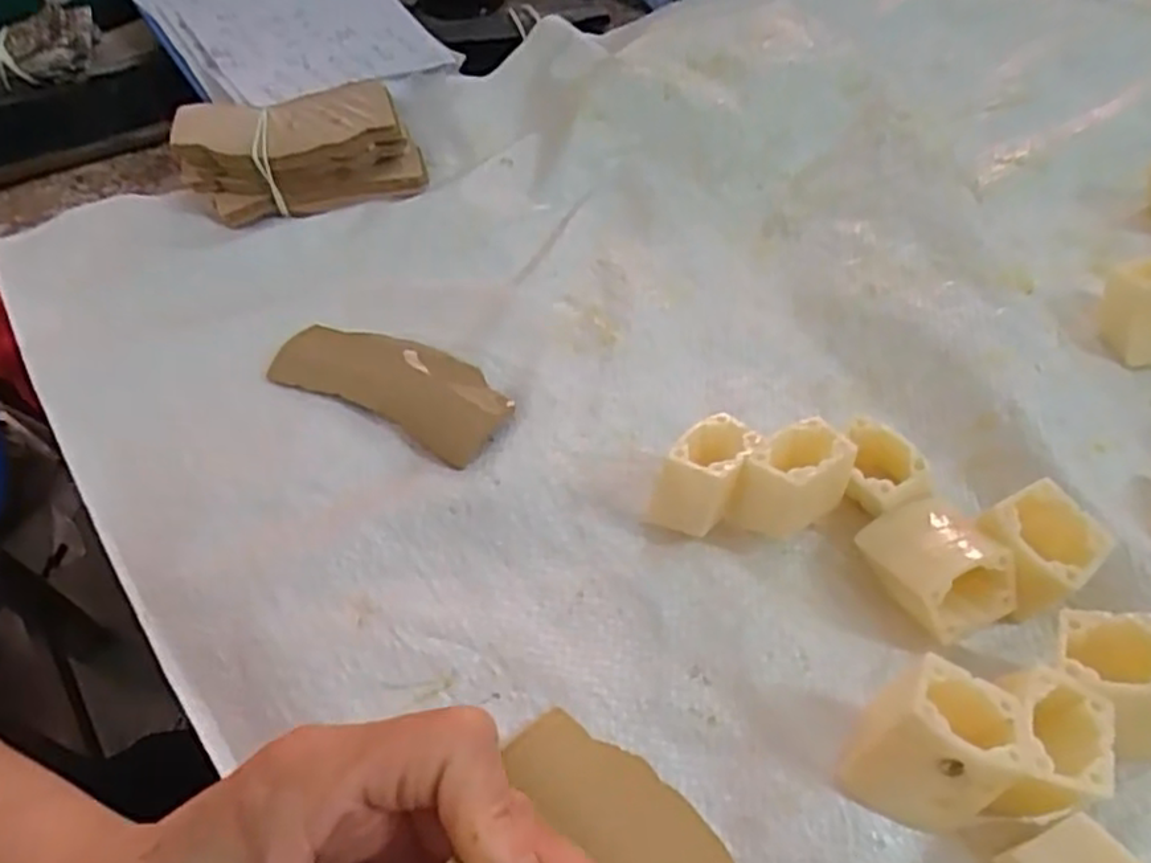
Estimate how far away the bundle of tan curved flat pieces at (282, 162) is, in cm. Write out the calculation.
Endpoints: (180, 176), (410, 138)
Actual span ~ 12.6 cm
Span in pixels = sqrt((410 - 180)**2 + (176 - 138)**2) = 233 px
Focal length ~ 830 px
Depth = focal length * actual span / span in pixels = 830 * 12.6 / 233 = 44.9 cm
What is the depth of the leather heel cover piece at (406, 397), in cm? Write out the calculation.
Endpoints: (293, 335), (496, 432)
Actual span ~ 10.0 cm
Span in pixels = sqrt((496 - 293)**2 + (432 - 335)**2) = 225 px
Depth = focal length * actual span / span in pixels = 830 * 10.0 / 225 = 36.9 cm
